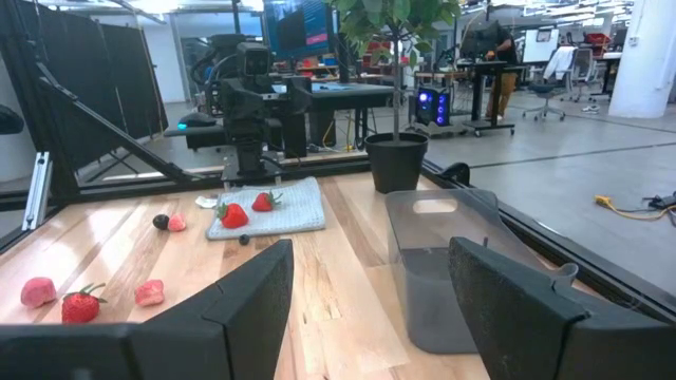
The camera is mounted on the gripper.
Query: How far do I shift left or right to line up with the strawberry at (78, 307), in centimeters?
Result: 27.3 centimeters to the left
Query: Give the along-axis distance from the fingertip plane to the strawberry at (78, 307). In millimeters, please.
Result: 184 millimeters
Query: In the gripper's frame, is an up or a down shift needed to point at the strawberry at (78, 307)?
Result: down
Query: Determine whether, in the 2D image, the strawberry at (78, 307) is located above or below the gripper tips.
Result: below
